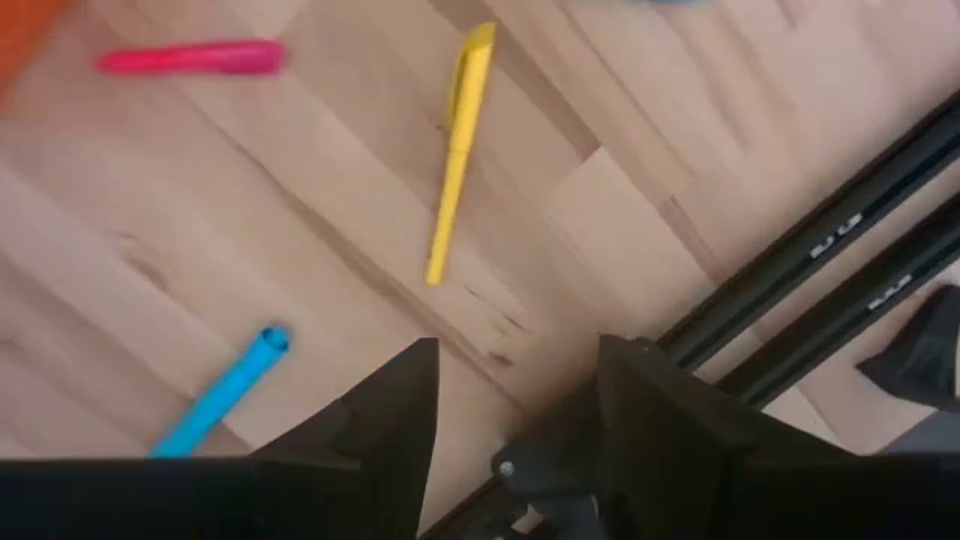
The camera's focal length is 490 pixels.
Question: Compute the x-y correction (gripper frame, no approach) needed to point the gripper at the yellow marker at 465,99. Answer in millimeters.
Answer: 16 left; 51 up

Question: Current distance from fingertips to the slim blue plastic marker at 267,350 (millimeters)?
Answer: 207

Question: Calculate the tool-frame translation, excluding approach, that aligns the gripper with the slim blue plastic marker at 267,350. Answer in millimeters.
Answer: 127 left; 80 down

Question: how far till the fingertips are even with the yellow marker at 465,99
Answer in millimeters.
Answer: 166

